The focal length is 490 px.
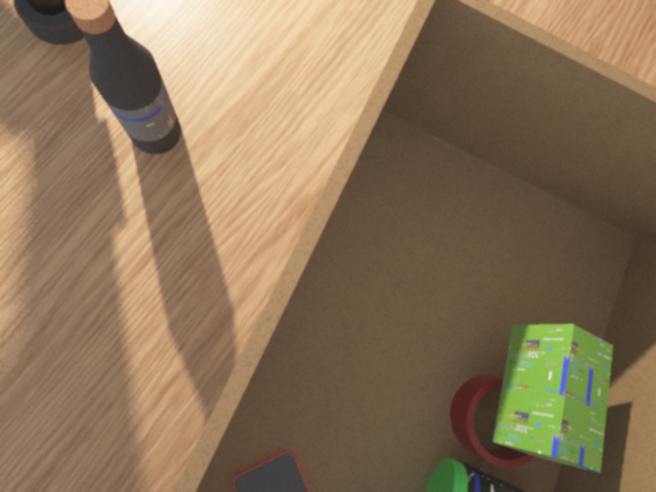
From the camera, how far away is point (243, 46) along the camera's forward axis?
61.7 cm

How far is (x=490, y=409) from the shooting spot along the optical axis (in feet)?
1.870

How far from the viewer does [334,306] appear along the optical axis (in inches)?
22.39

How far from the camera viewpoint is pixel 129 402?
0.525 metres

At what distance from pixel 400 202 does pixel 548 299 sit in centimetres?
22.1

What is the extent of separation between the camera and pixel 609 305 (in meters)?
0.613

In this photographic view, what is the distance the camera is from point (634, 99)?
1.396 ft

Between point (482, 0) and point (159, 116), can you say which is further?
point (159, 116)

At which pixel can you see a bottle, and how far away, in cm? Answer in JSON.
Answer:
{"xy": [127, 78], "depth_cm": 42.6}

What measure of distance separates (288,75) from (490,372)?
0.442 m

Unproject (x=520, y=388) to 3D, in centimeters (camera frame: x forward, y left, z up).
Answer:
(48.5, -19.2, -14.3)

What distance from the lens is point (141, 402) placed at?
0.526 metres

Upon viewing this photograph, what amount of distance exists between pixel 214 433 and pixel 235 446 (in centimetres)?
22.4

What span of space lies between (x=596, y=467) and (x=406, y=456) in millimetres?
190

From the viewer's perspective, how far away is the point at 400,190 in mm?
605

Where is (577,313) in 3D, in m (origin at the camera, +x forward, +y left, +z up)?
(0.606, -0.311, -0.084)

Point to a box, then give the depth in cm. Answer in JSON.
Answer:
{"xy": [556, 395], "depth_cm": 45.0}

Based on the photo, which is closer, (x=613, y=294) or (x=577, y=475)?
(x=577, y=475)

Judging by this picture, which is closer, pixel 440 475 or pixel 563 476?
pixel 440 475
